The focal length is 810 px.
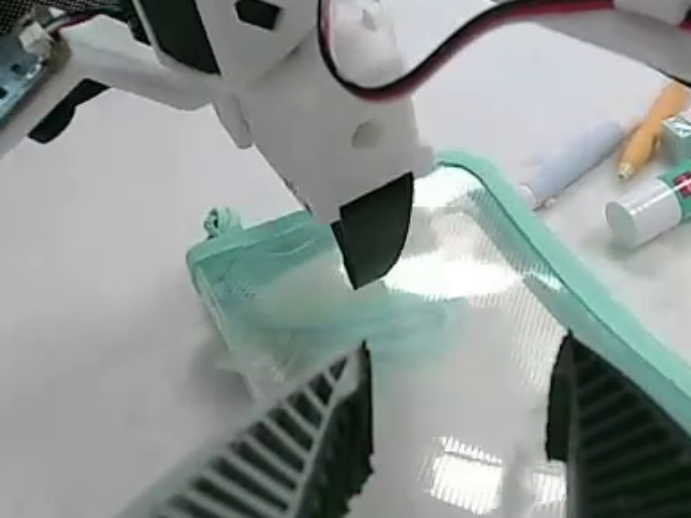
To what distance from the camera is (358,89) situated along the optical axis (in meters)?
0.214

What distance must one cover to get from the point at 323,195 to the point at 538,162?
0.150m

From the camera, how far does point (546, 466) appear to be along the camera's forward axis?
9.93 inches

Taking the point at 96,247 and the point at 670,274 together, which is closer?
the point at 670,274

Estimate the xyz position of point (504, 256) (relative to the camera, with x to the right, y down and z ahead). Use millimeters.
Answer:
(63, -1, 319)

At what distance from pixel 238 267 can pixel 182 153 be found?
109mm

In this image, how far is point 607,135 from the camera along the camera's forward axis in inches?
13.94

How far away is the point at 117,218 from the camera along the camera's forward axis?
398mm

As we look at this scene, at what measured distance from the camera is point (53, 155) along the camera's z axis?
0.453 metres

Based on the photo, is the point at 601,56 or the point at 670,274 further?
the point at 601,56

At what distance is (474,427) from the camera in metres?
0.268

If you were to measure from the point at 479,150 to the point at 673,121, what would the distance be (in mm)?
87

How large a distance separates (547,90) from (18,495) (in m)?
0.284

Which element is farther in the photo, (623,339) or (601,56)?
(601,56)

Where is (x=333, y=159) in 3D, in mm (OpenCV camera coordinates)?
(-3, -29, 233)

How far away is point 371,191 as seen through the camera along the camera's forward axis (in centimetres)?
24.4

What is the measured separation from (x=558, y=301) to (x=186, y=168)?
0.682ft

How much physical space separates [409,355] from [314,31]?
0.438 ft

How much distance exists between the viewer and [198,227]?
0.379 meters

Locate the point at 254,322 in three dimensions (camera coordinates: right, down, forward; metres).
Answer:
(-0.035, 0.025, 0.324)

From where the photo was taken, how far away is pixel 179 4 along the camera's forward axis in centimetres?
20.7
